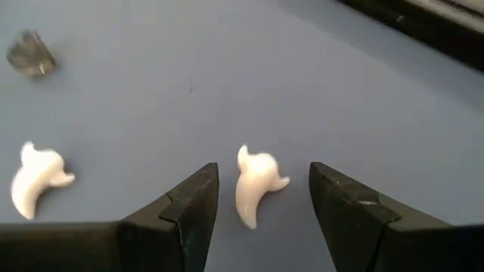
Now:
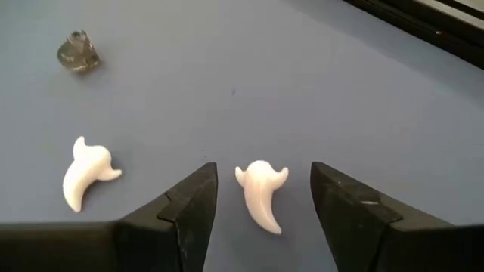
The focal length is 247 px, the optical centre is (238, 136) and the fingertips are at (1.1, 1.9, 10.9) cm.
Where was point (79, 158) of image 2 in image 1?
[28, 164]
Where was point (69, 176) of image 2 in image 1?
[17, 183]
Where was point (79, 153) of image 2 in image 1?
[27, 159]
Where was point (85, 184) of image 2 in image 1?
[37, 191]
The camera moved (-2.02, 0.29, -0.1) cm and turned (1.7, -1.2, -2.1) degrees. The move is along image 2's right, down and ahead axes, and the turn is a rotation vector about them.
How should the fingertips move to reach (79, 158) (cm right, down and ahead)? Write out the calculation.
In image 1: (28, 164)
Lens distortion: small
Corrected for the turn = (28, 164) rotated by (-1.7, 1.2, 2.1) degrees = (35, 163)
Disparity in x = 35 − 79 = -44 px
Pixels from centre = 35 − 238 = -203 px
Depth = (focal length × move right − pixels from centre × move ahead) / disparity = (247 × (-2.02) − (-203) × (-0.1)) / (-44) = (-498.94 − 20.3) / (-44) = -519.24 / (-44) = 11.8 cm
Right of the camera = (x − centre x) × depth / focal length = (79 − 238) × 11.8 / 247 = -7.6 cm
Down from the camera = (y − centre y) × depth / focal length = (158 − 136) × 11.8 / 247 = 1.1 cm
Offset = (right, down, depth) − fingertips = (-7.6, 1.1, 11.8) − (1.1, 1.9, 10.9) = (-8.7, -0.8, 0.9) cm
If I closed now, would that point be between the fingertips? no
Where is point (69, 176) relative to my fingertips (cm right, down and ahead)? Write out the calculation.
In image 1: (17, 183)
Lens distortion: small
Corrected for the turn = (17, 183) rotated by (-1.7, 1.2, 2.1) degrees = (23, 182)
Disparity in x = 23 − 69 = -46 px
Pixels from centre = 23 − 238 = -215 px
Depth = (focal length × move right − pixels from centre × move ahead) / disparity = (247 × (-2.02) − (-215) × (-0.1)) / (-46) = (-498.94 − 21.5) / (-46) = -520.44 / (-46) = 11.3 cm
Right of the camera ≈ -7.9 cm
Down from the camera ≈ 1.9 cm
Offset = (right, down, depth) − fingertips = (-7.9, 1.9, 11.3) − (1.1, 1.9, 10.9) = (-9.0, 0.0, 0.4) cm
If I closed now, would that point be between the fingertips? no
